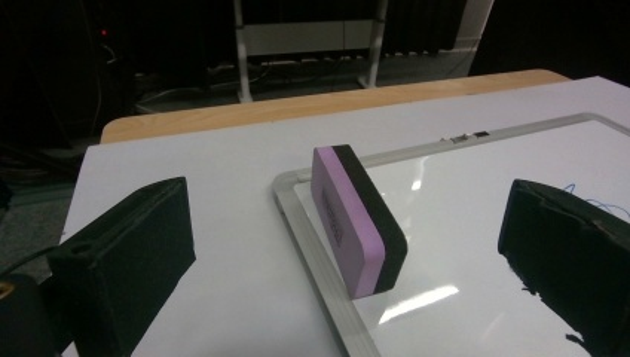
Question: The spot at pixel (49, 192) is less than 50 cm from camera, true?
Answer: no

Question: The spot at pixel (89, 182) is less than 44 cm from camera, true?
Answer: yes

Question: The spot at pixel (179, 98) is less than 300 cm from camera, true?
Answer: yes

Question: The spot at pixel (421, 26) is less than 140 cm from camera, true?
Answer: no

